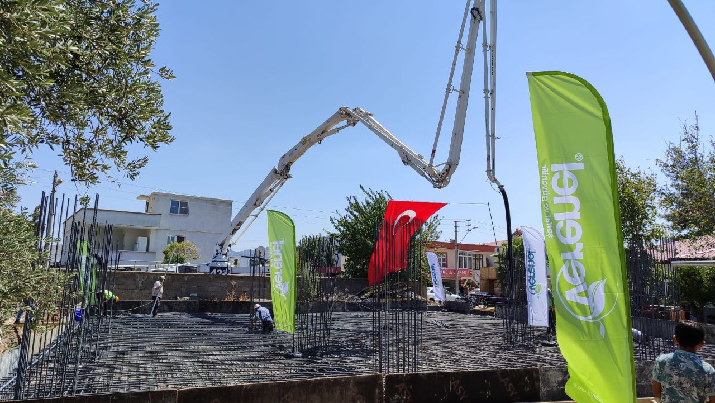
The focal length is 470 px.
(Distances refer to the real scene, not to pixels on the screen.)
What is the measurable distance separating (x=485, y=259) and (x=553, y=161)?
5131 cm

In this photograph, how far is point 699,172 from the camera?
16.4 metres

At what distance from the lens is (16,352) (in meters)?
7.33

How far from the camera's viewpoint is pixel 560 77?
400 cm

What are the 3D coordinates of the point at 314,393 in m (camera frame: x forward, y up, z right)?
(5.31, -2.16, -0.49)

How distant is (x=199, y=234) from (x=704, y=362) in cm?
3840

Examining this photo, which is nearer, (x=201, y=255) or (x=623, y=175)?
(x=623, y=175)

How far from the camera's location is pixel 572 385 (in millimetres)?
3766

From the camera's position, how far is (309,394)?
17.4ft

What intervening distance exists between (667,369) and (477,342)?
7.58m

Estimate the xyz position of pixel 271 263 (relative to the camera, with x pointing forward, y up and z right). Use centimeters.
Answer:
(956, -126, -175)

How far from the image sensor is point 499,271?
1440 cm

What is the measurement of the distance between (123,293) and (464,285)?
112ft

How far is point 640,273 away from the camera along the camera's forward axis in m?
8.77

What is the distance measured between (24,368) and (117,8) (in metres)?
3.97

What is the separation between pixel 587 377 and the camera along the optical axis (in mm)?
3646

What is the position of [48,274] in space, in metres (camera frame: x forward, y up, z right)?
(4.15, -0.64, -2.72)

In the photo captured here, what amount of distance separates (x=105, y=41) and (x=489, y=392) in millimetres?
5784

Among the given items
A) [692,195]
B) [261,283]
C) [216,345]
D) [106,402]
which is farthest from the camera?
[261,283]

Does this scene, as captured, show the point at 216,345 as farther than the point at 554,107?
Yes

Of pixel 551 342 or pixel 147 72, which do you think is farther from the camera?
pixel 551 342

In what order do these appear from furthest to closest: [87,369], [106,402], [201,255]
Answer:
[201,255], [87,369], [106,402]

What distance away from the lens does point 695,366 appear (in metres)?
3.45
